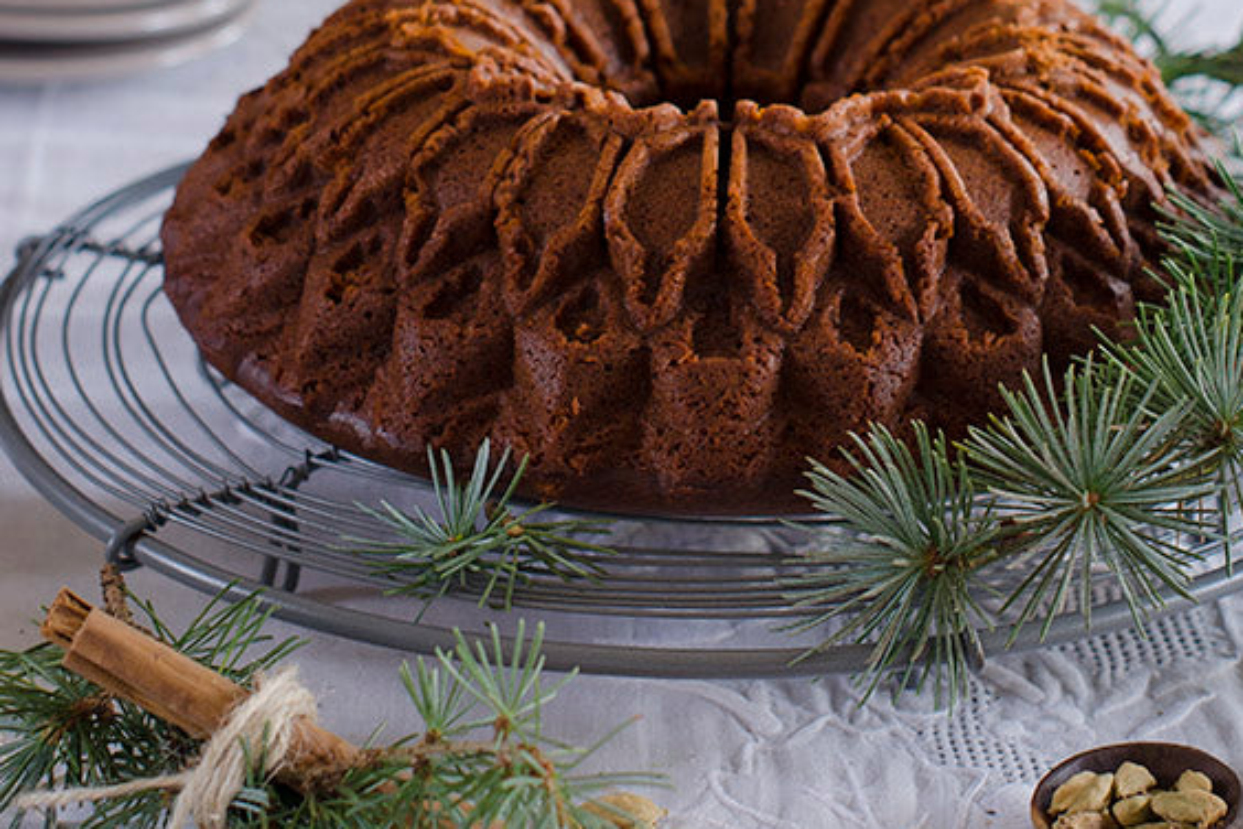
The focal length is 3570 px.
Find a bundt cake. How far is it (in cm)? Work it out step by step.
Position in the image: (677, 206)
Edge pixels: (166, 256), (1202, 151)
Size in the image = √((1202 - 166)² + (256 - 151)²) = 1041 px
True size ≈ 22.8 cm
Distance from the camera = focal length × true size / size in the image = 3570 × 22.8 / 1041 = 78.2 cm
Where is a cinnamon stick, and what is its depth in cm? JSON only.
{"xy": [210, 708], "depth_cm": 67.9}
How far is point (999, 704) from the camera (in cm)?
74.1
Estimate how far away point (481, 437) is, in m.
0.762
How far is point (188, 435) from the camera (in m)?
0.830
